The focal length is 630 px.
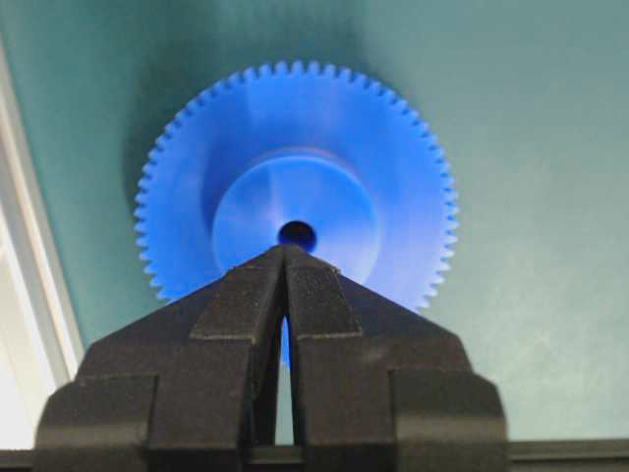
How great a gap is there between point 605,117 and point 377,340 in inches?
6.01

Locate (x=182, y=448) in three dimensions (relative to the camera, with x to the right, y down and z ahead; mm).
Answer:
(-15, 26, 76)

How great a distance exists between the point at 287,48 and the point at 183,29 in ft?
0.109

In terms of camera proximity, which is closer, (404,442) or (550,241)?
(404,442)

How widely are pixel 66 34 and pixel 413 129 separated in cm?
11.3

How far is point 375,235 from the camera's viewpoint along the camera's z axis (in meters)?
0.193

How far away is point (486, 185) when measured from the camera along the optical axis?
21.4 cm

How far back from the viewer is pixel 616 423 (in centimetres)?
24.5

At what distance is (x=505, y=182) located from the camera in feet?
0.702

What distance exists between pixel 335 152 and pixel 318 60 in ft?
0.104

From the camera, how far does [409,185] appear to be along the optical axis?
197 mm

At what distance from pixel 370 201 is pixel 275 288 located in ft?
0.210

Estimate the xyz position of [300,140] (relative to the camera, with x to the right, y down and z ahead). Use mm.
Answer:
(-1, -28, 192)

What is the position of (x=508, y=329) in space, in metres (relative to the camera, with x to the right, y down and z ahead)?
(0.076, 0.036, 0.231)

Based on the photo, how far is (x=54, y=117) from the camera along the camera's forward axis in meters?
0.204

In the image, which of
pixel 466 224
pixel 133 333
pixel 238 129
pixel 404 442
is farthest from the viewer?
pixel 466 224

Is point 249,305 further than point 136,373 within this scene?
Yes

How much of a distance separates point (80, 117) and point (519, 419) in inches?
7.72

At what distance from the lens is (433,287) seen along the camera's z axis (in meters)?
0.225

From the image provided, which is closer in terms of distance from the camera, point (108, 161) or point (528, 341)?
point (108, 161)

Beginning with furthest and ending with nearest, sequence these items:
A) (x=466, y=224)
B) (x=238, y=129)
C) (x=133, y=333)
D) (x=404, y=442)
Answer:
(x=466, y=224), (x=238, y=129), (x=133, y=333), (x=404, y=442)

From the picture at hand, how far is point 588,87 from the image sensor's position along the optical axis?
0.671ft

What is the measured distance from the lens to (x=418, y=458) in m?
0.074
